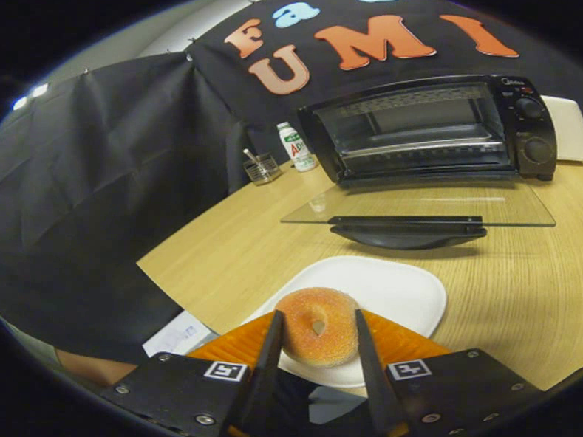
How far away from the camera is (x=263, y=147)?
1256mm

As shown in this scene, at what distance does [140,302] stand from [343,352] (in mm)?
1096

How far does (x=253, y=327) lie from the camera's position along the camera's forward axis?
0.12 m

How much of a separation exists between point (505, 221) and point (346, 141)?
10.86 inches

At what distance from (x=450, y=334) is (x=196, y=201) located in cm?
112.4

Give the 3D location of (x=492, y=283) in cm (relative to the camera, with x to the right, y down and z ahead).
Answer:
(15.6, 5.7, 13.4)

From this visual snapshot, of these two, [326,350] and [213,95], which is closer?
[326,350]

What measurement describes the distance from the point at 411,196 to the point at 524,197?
0.16 meters

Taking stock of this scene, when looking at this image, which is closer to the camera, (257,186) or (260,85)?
(257,186)

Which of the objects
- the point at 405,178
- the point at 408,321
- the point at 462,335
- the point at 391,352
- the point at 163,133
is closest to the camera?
the point at 391,352

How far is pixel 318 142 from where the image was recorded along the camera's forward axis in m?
0.35

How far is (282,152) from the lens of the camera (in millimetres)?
1207

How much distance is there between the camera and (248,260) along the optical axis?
0.34 meters

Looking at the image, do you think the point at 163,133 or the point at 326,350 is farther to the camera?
the point at 163,133

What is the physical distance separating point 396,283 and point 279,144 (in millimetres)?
1117

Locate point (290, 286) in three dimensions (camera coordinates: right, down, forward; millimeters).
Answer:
(-2, 76, 229)

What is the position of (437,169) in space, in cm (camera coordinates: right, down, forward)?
(19.4, -8.0, 27.6)

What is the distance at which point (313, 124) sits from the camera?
333 mm

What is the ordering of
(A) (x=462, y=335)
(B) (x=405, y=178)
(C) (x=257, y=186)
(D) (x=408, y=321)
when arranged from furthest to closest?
(C) (x=257, y=186)
(B) (x=405, y=178)
(D) (x=408, y=321)
(A) (x=462, y=335)

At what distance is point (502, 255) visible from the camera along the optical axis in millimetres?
150

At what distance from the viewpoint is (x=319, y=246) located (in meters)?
0.30

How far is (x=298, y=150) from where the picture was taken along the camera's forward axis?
650 millimetres

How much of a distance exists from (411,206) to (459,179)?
0.08 m
